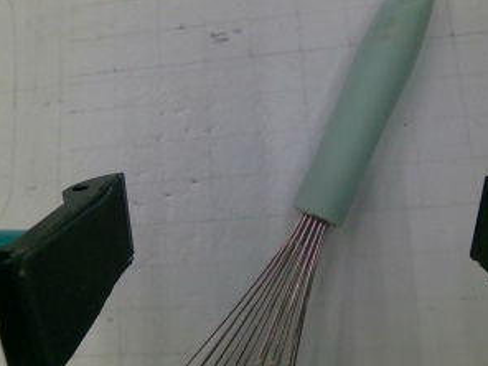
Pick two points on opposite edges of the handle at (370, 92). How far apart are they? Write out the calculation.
Physical size ≈ 2.1 cm
Opposite edges: (347, 82), (394, 103)
Size in pixels = √((394 - 347)² + (103 - 82)²) = 51 px
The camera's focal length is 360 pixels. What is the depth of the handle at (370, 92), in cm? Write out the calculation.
Depth = focal length × physical size / size in pixels = 360 × 2.1 / 51 = 14.8 cm
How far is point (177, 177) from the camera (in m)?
0.176
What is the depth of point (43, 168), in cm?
18.4
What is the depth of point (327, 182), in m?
0.143
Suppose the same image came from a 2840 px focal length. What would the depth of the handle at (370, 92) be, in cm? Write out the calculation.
Depth = focal length × physical size / size in pixels = 2840 × 2.1 / 51 = 116.9 cm
